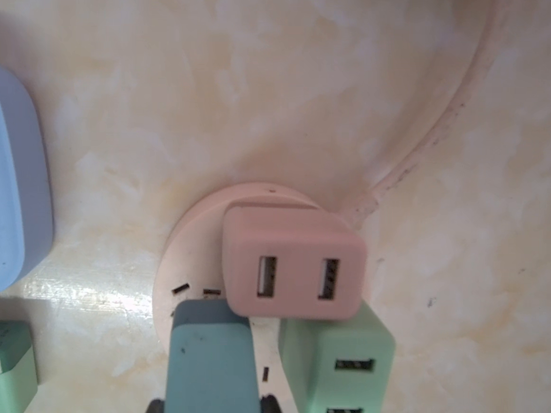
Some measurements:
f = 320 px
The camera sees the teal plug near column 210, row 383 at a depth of 8.0 centimetres.
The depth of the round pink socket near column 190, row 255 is 13.4 centimetres.
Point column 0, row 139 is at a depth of 10.9 centimetres.
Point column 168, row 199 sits 15.5 centimetres from the camera.
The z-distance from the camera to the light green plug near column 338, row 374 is 10.4 centimetres.
